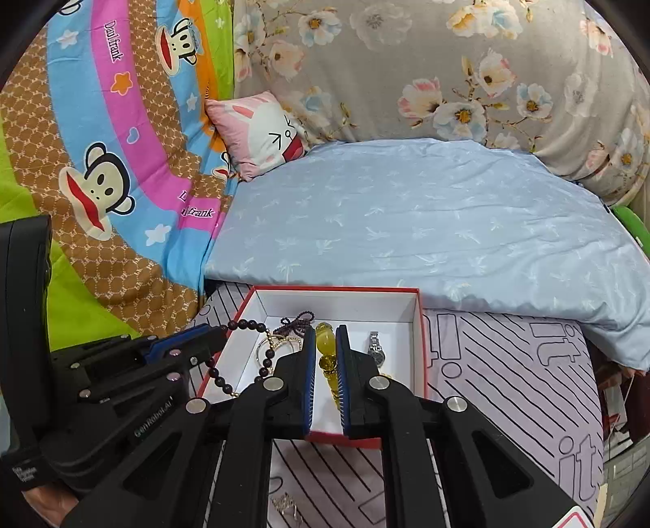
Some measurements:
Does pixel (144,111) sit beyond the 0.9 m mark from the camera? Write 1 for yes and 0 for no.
0
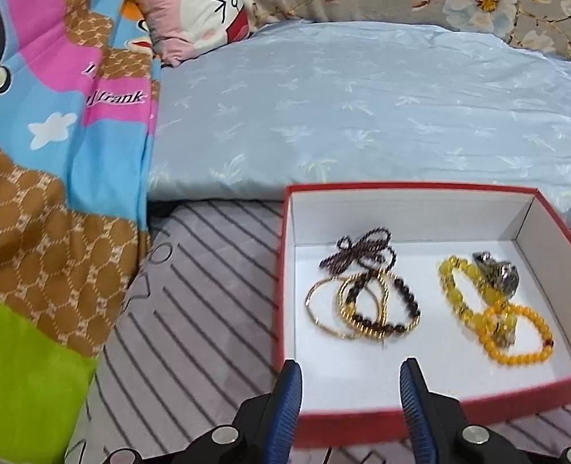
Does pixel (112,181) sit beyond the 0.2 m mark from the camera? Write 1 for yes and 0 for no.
1
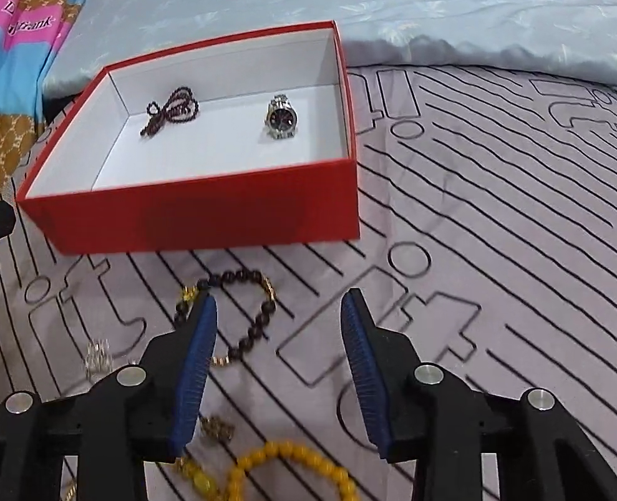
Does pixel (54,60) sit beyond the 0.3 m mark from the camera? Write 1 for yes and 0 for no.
1
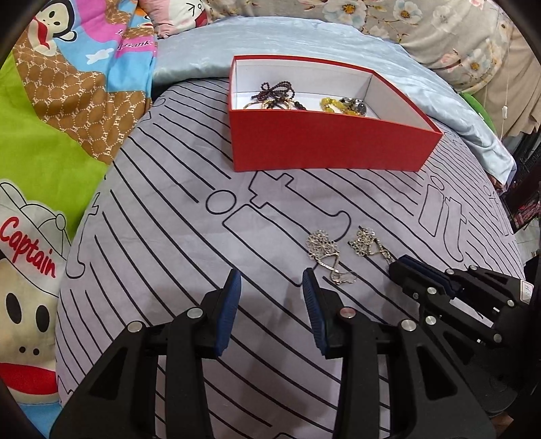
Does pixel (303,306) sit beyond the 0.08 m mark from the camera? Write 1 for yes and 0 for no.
1
